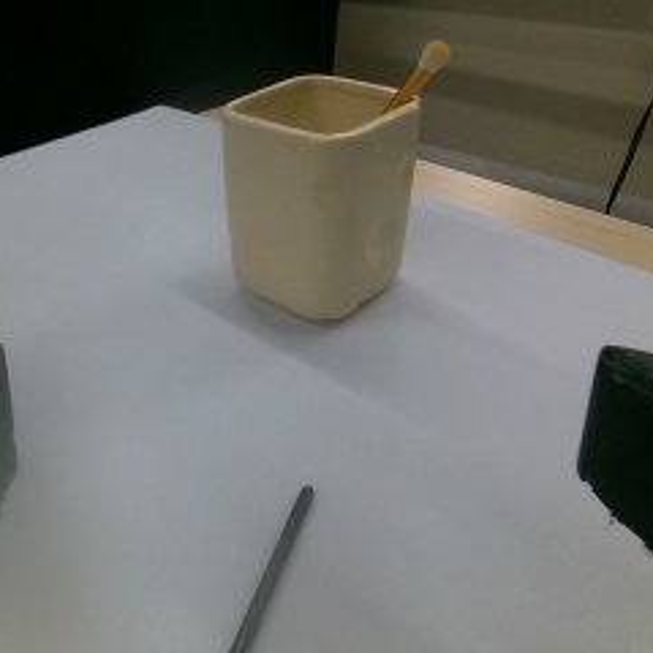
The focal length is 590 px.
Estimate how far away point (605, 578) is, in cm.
20.8
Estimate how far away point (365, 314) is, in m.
0.337
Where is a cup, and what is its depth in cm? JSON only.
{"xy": [319, 153], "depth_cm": 26.5}
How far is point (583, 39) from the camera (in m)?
1.235
